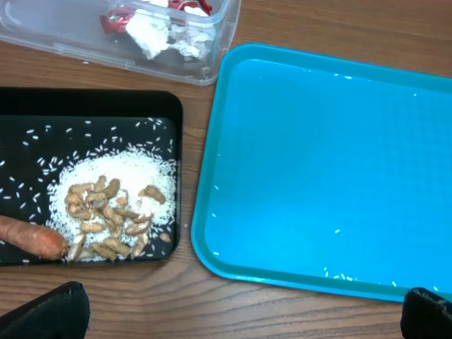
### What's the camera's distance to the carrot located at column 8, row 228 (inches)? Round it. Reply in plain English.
Relative to the camera, the carrot located at column 8, row 228 sits at a depth of 12 inches.

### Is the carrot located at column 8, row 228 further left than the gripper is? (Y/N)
Y

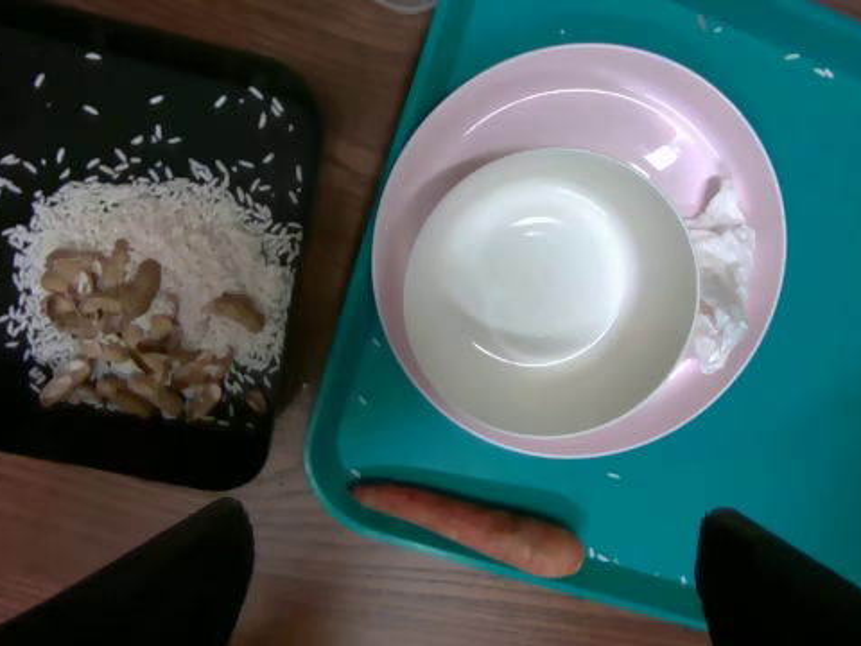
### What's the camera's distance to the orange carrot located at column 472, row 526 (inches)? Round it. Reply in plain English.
Relative to the camera, the orange carrot located at column 472, row 526 sits at a depth of 12 inches.

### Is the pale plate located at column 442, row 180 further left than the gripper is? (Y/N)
Y

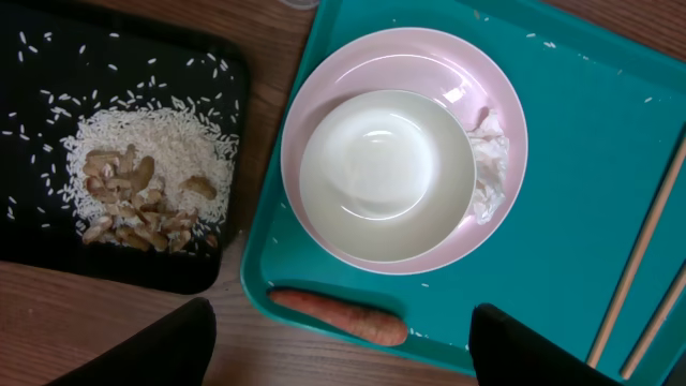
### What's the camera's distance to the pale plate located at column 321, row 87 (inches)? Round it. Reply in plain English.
Relative to the camera, the pale plate located at column 321, row 87 sits at a depth of 10 inches.

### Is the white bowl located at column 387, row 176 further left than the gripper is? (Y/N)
N

